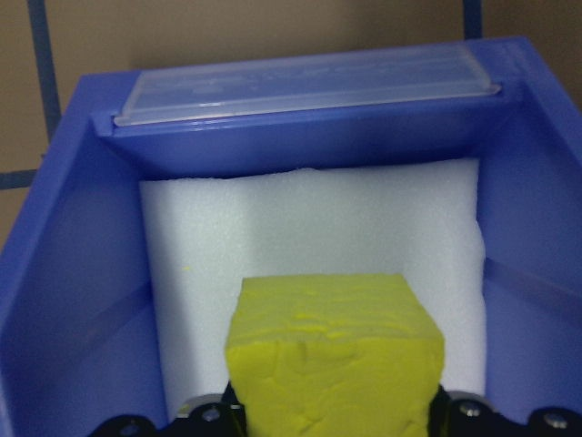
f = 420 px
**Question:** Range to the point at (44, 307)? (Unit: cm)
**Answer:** About 13.8 cm

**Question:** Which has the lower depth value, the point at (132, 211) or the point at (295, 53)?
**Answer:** The point at (132, 211)

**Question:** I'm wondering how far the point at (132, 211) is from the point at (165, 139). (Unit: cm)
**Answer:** About 4.5 cm

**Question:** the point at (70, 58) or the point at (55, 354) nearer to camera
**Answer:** The point at (55, 354)

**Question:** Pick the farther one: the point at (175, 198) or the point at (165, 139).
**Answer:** The point at (175, 198)

